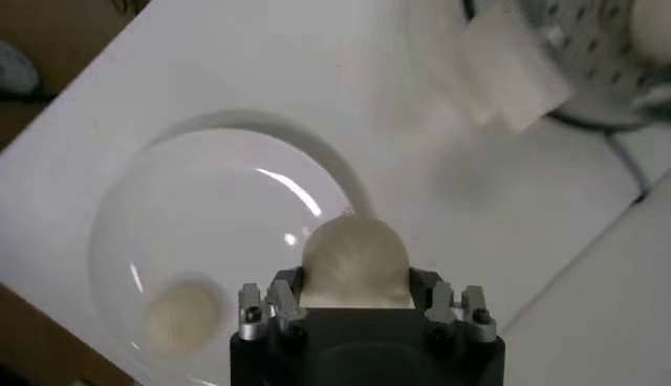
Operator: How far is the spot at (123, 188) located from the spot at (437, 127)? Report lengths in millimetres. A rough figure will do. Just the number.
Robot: 377
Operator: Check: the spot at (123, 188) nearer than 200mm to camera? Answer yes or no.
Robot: no
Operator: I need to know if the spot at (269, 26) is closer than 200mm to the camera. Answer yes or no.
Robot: no
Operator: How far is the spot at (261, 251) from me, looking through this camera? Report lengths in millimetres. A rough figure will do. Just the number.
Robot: 426
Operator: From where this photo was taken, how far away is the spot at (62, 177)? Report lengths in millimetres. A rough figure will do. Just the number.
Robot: 386
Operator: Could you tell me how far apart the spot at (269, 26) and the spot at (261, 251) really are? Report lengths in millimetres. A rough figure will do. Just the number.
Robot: 263
